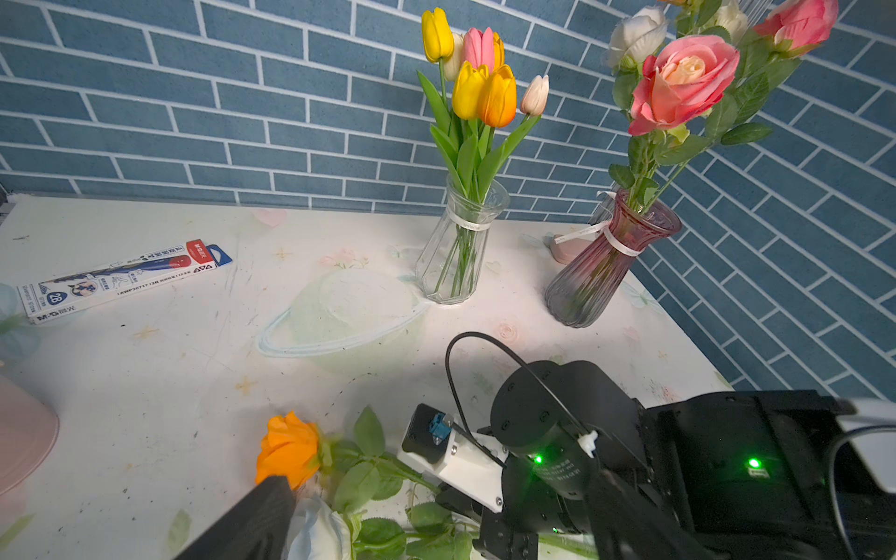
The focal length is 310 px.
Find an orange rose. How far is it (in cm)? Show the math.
Pixel: (289, 451)
Endpoints: (261, 445), (317, 454)
Apparent size = sqrt((317 - 261)^2 + (454 - 445)^2) = 57 px
Physical size ≈ 4.9 cm
Depth = focal length * physical size / apparent size = 310 * 4.9 / 57 = 26.6 cm
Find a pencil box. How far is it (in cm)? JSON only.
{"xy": [121, 279], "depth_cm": 39.0}
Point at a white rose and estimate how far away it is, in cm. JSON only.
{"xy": [314, 531], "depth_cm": 26.3}
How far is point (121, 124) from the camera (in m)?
0.436
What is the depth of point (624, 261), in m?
0.489
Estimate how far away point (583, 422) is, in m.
0.158
